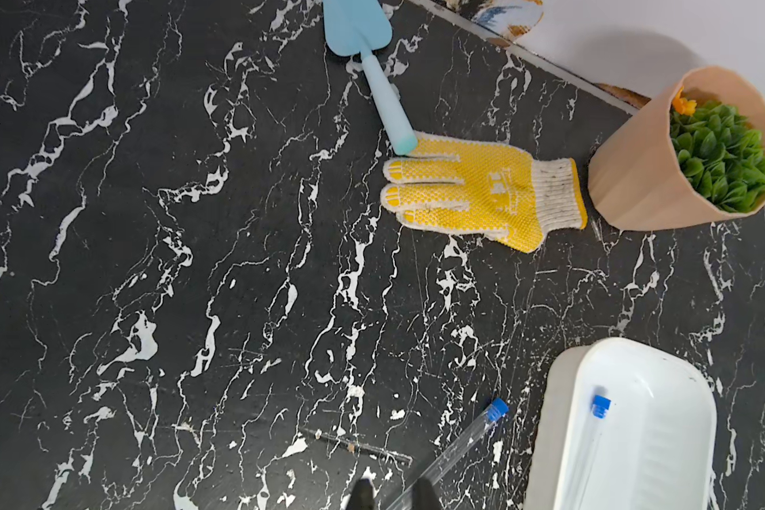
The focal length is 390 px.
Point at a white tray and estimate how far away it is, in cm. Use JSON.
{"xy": [650, 470], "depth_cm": 41.8}
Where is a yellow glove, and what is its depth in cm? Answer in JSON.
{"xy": [466, 187], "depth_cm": 40.4}
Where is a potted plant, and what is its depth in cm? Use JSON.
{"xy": [689, 166], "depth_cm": 35.2}
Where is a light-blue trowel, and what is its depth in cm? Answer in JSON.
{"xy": [358, 29], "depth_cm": 40.0}
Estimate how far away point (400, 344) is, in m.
0.387
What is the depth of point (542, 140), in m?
0.454
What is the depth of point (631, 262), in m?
0.464
